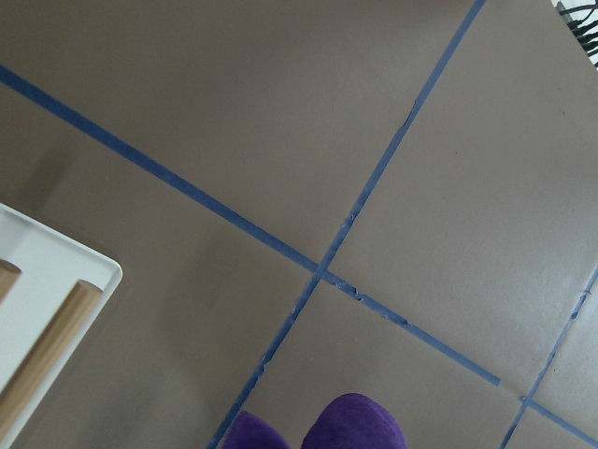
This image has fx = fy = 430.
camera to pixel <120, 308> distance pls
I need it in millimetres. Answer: 348 mm
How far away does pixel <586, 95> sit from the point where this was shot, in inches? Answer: 21.2 in
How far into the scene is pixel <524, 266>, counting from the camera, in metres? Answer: 0.545 m
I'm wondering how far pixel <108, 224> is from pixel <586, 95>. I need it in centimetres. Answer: 56.7 cm
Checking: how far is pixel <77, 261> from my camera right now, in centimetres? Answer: 32.8 cm
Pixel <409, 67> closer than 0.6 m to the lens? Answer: yep
